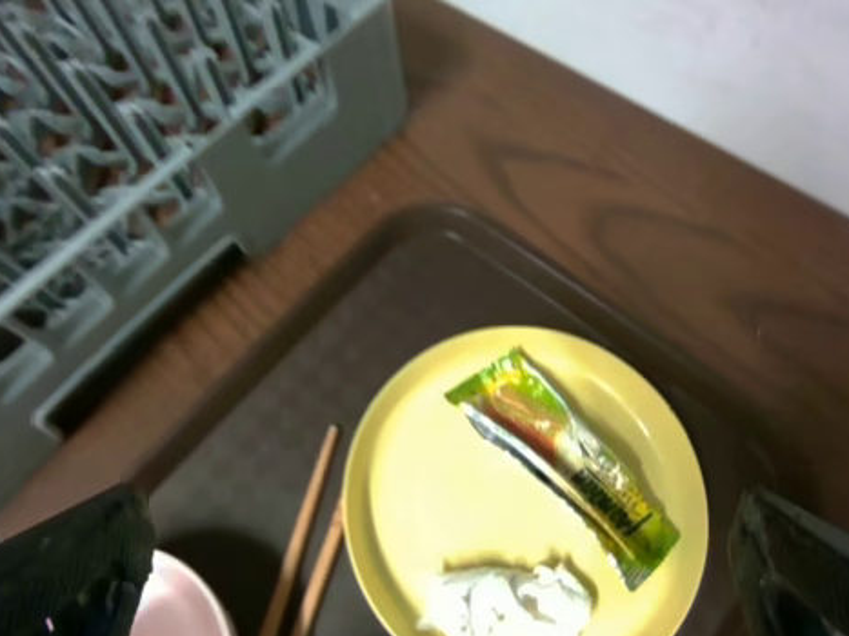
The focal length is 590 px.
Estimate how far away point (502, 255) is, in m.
0.376
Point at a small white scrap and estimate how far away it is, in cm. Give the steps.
Pixel: (495, 607)
Opposite edges: (426, 609), (591, 609)
Span in pixels = 591 - 426 = 165 px
Real span ≈ 8.0 cm
Distance from the camera = focal length * real span / span in pixels = 590 * 8.0 / 165 = 28.6 cm
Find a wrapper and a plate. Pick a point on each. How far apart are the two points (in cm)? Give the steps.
Wrapper: at (519, 411), depth ≈ 32.2 cm
Plate: at (446, 506), depth ≈ 31.3 cm
Gap in the image plane ≈ 6.3 cm
Depth gap = 32.2 - 31.3 = 0.9 cm
Total distance = sqrt(gap in the image plane^2 + depth gap^2) = sqrt(6.3^2 + 0.9^2) = 6.4 cm
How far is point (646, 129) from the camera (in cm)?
42.2
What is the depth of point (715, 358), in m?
0.350
